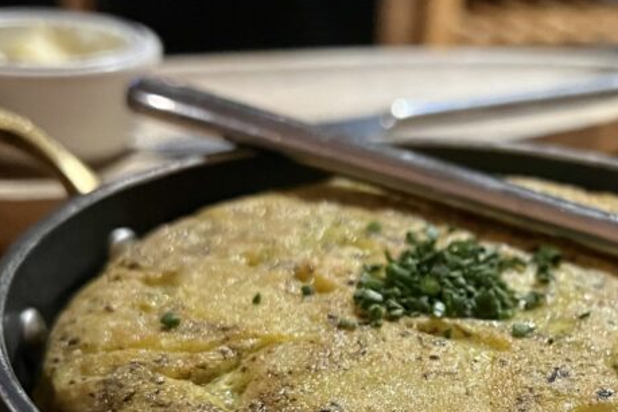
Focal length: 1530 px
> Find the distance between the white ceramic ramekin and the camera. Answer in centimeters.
43.0 cm
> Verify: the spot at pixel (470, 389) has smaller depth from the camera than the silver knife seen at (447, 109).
yes
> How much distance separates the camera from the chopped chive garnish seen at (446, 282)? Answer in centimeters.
31.1 cm
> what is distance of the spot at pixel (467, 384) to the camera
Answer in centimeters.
28.6 cm
